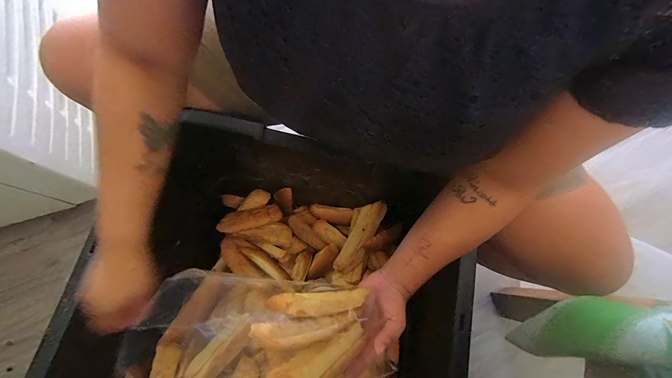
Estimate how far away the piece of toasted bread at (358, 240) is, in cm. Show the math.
Opposite edges: (378, 201), (340, 272)
Actual size ≈ 14.8 cm
Size in pixels = √((378 − 340)² + (272 − 201)²) = 81 px
Focal length ≈ 290 px
Distance from the camera = focal length × actual size / size in pixels = 290 × 14.8 / 81 = 53.0 cm
